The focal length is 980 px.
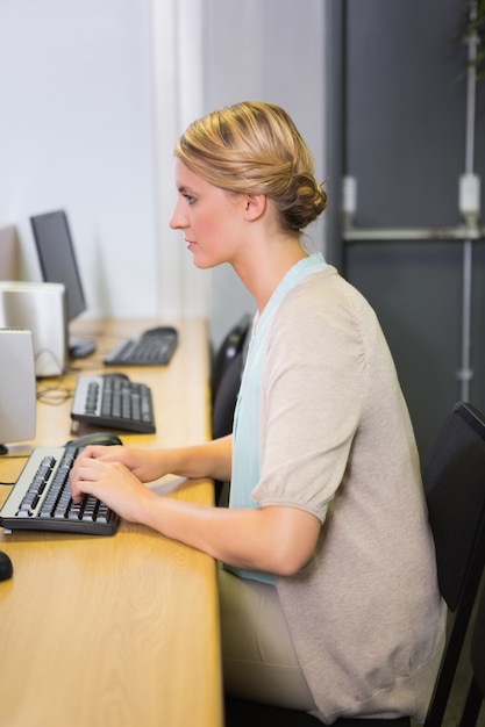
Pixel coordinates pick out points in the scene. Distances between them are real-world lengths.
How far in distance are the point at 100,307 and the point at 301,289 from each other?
2.46 meters

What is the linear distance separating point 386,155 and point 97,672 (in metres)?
3.02

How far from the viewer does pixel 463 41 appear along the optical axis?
363 cm

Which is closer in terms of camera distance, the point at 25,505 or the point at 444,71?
the point at 25,505

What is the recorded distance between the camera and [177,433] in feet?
6.73

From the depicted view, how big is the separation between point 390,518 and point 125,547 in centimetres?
36

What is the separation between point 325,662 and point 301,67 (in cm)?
256

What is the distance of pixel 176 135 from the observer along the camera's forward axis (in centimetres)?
353

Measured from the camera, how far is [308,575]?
4.31 feet

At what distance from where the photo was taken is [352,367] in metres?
1.25

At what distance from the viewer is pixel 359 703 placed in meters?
1.33

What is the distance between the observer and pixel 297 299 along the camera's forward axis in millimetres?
1307

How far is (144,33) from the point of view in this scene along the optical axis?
11.5ft

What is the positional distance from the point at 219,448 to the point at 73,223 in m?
2.11

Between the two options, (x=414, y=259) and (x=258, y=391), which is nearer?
(x=258, y=391)

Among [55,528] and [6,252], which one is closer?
[55,528]

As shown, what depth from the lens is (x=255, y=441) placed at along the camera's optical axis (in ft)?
4.59

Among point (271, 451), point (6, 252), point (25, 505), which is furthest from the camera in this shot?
point (6, 252)

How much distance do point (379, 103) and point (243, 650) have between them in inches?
108

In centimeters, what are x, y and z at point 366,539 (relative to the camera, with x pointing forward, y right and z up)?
(133, 17, -24)

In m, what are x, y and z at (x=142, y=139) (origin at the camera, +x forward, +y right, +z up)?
(3.56, -0.36, 0.81)

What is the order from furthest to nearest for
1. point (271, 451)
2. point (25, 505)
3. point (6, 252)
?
1. point (6, 252)
2. point (25, 505)
3. point (271, 451)

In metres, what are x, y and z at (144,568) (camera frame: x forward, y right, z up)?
(1.26, -0.13, -0.26)
